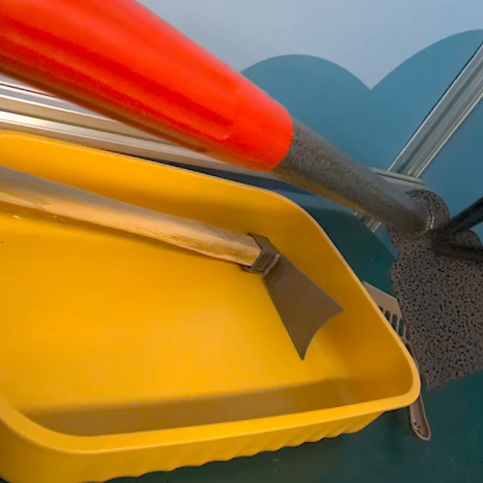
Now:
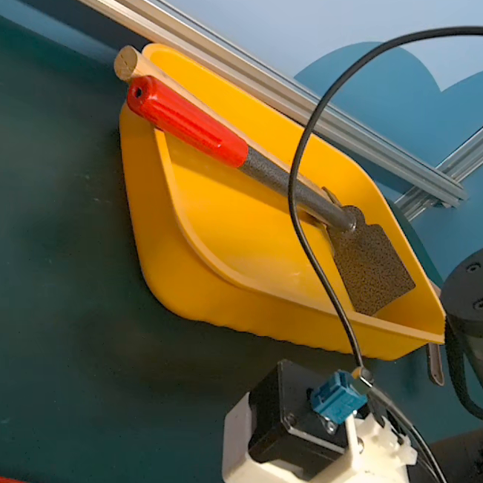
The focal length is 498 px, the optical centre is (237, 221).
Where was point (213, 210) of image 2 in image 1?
[103, 309]
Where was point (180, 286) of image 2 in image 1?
[22, 467]
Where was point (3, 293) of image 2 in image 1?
out of view
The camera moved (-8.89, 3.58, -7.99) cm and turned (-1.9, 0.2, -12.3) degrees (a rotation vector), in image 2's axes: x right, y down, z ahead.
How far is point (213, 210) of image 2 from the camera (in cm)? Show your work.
In image 1: (103, 309)
Lens distortion: small, but non-square pixels can throw off triangulation
Estimated depth ≈ 45.6 cm
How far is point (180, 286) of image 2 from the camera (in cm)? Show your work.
In image 1: (22, 467)
Lens distortion: small, but non-square pixels can throw off triangulation
Estimated depth ≈ 32.3 cm
